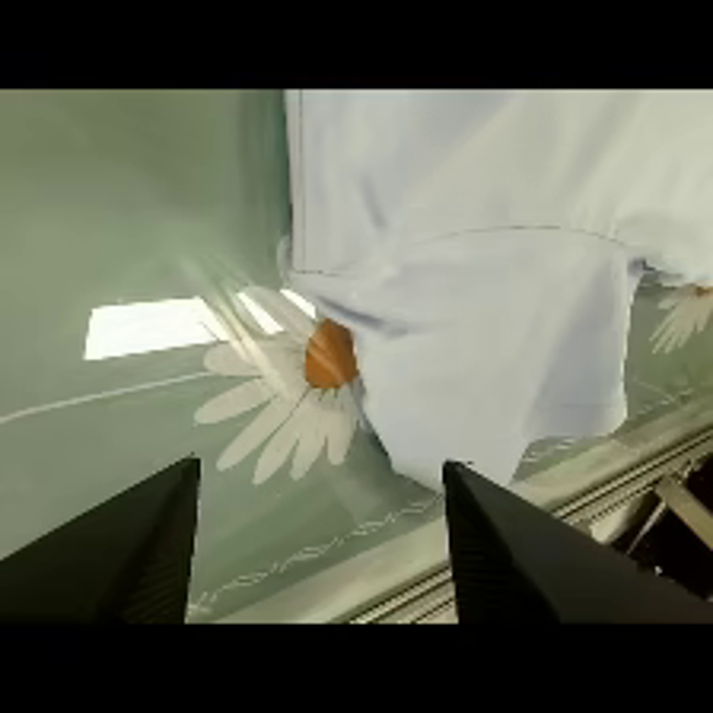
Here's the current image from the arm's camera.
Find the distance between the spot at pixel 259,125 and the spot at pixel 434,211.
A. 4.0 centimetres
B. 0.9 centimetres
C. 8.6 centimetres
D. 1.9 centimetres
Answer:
C
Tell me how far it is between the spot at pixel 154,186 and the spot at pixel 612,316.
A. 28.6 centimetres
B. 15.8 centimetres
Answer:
A
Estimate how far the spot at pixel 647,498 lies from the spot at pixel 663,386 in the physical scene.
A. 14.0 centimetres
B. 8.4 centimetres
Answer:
A
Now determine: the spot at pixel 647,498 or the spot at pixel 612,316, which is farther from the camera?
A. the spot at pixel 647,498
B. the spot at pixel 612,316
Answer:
A
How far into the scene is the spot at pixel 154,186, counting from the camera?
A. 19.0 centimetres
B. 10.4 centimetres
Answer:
A
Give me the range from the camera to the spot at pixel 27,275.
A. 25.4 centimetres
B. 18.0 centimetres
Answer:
B
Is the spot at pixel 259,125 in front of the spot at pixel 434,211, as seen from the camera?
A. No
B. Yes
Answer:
B
